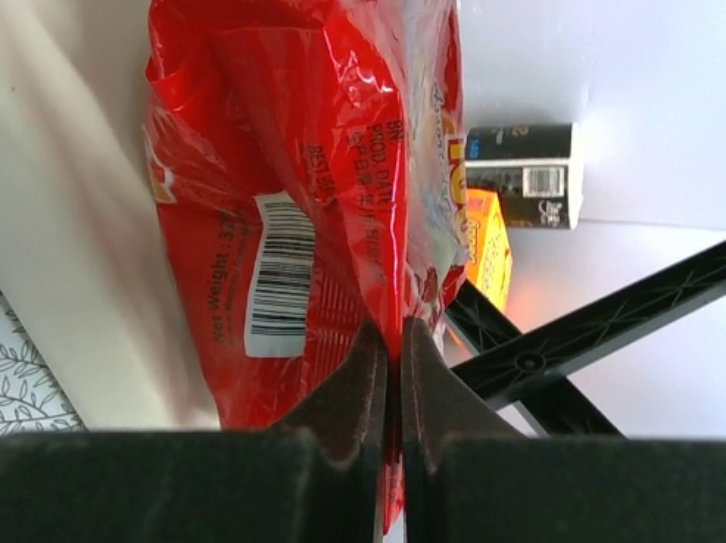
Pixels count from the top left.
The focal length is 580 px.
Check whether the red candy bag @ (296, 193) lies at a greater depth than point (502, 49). Nope.
